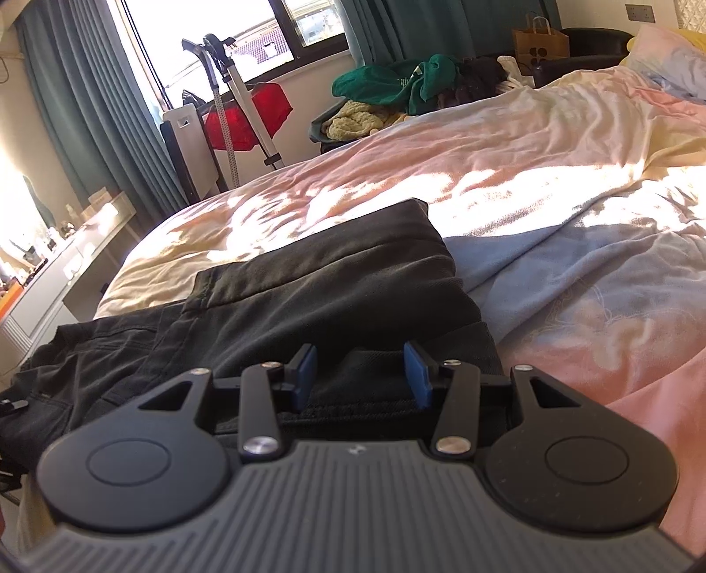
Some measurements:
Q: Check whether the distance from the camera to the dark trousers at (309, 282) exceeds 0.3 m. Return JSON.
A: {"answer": false}
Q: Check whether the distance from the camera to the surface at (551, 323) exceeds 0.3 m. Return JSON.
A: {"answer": false}
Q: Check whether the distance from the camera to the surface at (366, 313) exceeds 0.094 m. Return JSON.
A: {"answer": true}
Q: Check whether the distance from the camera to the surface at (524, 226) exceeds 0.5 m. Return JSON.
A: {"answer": false}
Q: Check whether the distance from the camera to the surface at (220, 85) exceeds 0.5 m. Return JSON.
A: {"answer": true}
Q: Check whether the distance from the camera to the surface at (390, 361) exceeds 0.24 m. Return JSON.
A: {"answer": false}
